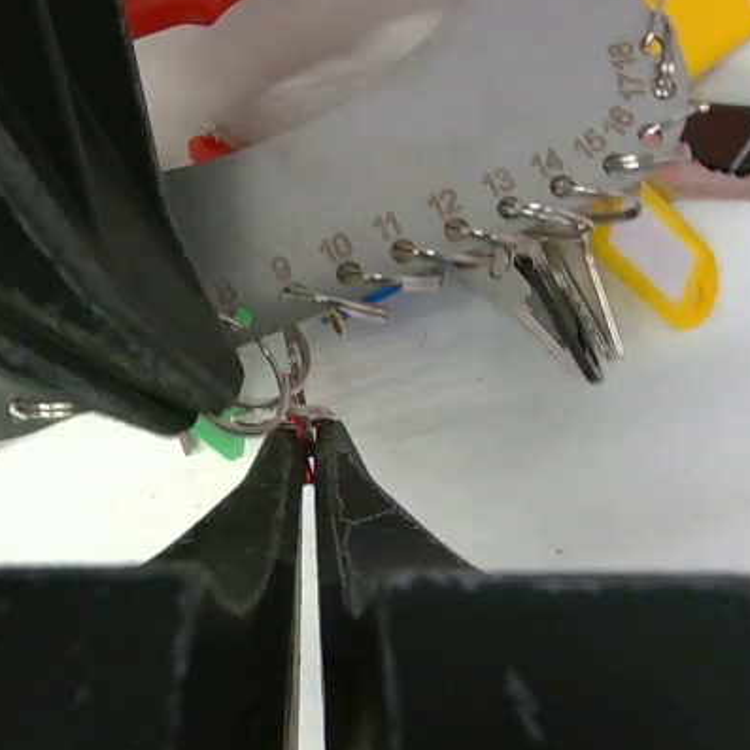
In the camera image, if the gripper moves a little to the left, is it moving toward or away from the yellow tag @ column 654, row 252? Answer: Away from
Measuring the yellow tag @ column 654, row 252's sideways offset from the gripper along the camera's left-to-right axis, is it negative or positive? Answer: Positive
